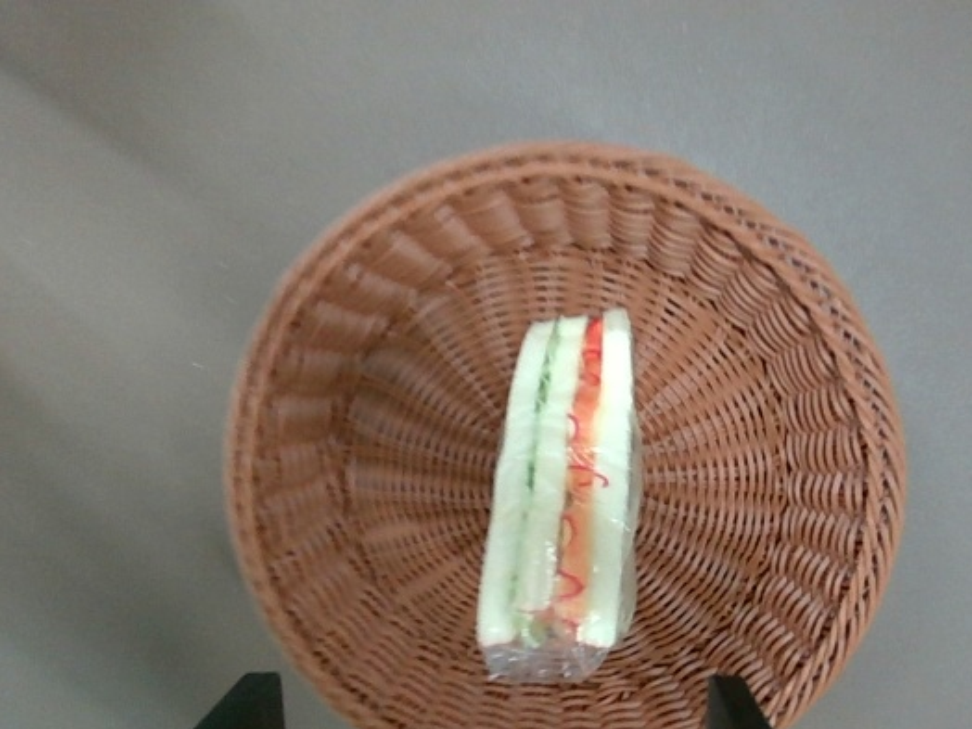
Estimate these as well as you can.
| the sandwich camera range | 0.258m. |
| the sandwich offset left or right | Right 0.017m. |
